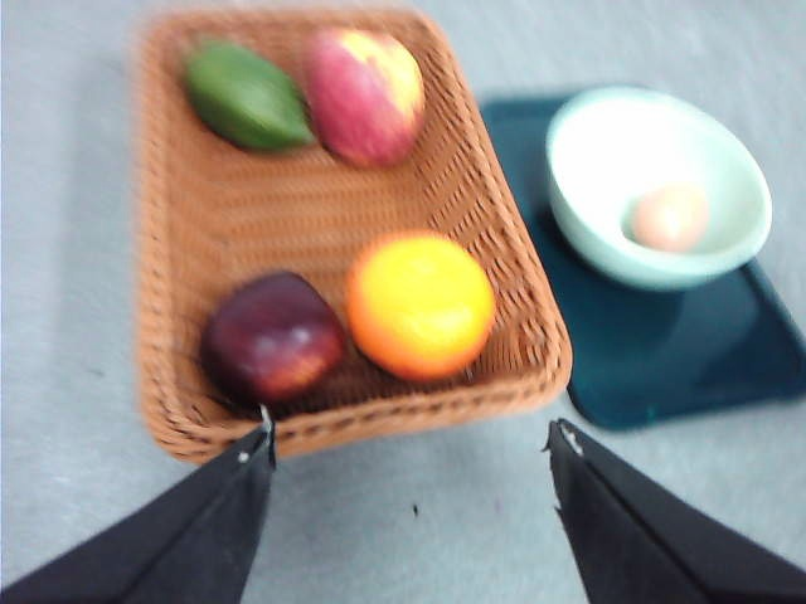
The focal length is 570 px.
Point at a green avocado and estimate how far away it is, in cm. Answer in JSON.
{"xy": [242, 95], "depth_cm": 34.3}
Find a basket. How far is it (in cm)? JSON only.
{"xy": [231, 214], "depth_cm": 35.7}
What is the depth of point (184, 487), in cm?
9.6
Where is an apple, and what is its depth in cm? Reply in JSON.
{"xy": [362, 74], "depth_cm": 33.4}
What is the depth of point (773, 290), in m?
0.397
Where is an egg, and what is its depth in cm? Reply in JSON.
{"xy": [670, 217], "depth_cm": 39.0}
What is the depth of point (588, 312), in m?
0.367
